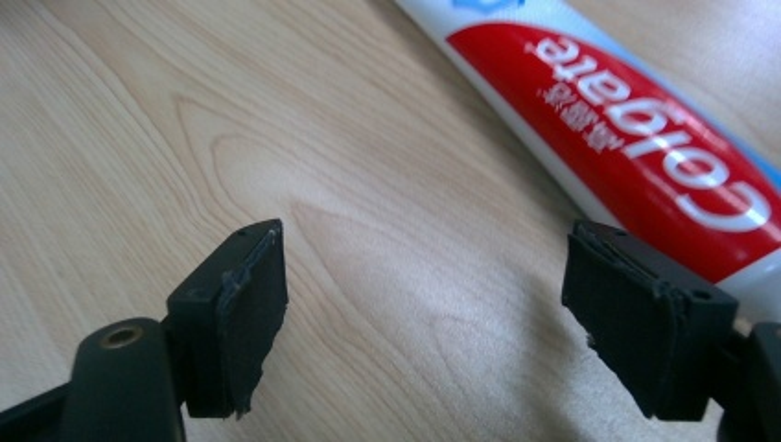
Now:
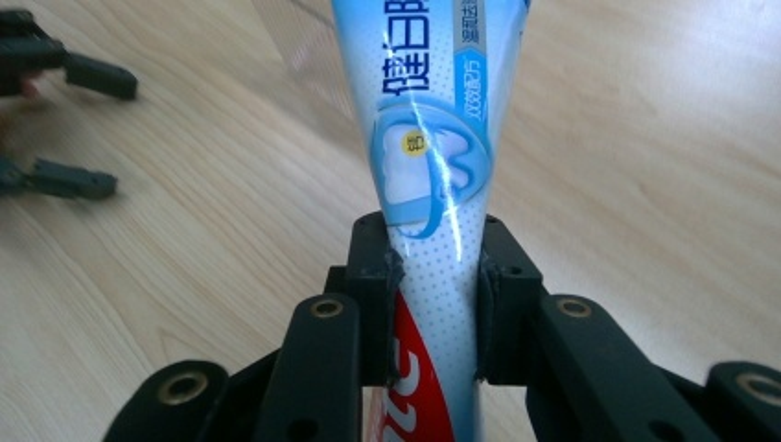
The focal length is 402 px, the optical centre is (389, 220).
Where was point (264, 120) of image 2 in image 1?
out of view
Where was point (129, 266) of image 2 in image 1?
[141, 33]
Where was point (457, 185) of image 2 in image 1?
out of view
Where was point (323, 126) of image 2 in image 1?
out of view
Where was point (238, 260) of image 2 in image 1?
[289, 28]
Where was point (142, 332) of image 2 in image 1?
[150, 97]
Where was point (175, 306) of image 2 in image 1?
[199, 72]
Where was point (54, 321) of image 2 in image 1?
[27, 85]
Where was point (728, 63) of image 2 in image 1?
out of view
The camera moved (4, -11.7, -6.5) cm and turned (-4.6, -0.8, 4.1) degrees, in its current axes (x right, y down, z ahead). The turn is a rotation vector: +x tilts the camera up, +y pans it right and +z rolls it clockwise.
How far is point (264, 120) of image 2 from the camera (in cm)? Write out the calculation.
Same point in image 1: out of view, so can't triangulate
Depth by eye ≈ 26.8 cm
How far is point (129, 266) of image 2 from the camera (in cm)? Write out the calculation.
Same point in image 1: (141, 33)
Lens distortion: small
Corrected for the turn = (141, 33) rotated by (4.6, 0.8, -4.1) degrees = (125, 13)
Parallax in y = 13 − 266 = -253 px
Pixels from centre = 13 − 220 = -207 px
Depth = (focal length × move down − pixels from centre × move ahead) ÷ parallax = (402 × (-11.7) − (-207) × (-6.5)) ÷ (-253) = (-4703.4 − 1345.5) ÷ (-253) = -6048.9 ÷ (-253) = 23.9 cm
